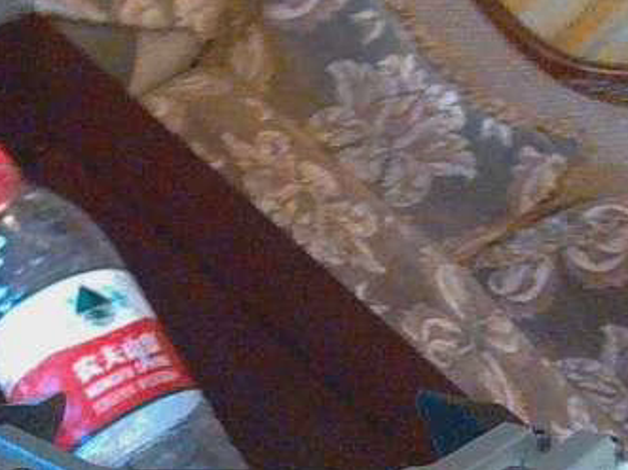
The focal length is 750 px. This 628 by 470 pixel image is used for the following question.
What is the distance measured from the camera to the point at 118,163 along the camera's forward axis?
0.399 m

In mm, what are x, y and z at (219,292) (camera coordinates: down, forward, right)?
(30, 390, -50)

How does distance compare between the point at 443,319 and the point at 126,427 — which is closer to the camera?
the point at 126,427

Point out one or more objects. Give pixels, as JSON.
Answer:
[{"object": "clear plastic bottle", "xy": [61, 338]}]

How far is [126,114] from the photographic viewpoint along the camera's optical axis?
427 mm

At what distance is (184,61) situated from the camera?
3.988ft

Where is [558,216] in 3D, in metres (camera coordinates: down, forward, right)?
(-0.032, 1.404, 0.429)

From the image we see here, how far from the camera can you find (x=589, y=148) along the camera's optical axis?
1417 mm

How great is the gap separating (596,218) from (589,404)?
32.9 centimetres

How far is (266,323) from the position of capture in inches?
15.73

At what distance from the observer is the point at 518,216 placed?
4.638 feet

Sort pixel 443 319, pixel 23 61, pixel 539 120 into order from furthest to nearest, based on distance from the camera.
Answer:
pixel 539 120 > pixel 443 319 > pixel 23 61

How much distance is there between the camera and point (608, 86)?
1.513 metres

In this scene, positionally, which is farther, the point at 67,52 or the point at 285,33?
the point at 285,33

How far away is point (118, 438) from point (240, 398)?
0.113 meters

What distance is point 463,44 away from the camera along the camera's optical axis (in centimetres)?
144.8

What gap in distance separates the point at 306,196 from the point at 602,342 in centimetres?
58.0

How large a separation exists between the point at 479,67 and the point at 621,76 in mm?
281
